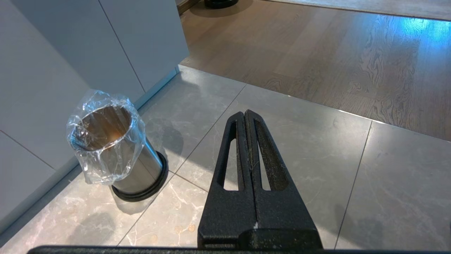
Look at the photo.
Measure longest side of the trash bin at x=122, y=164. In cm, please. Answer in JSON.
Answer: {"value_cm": 39.6}
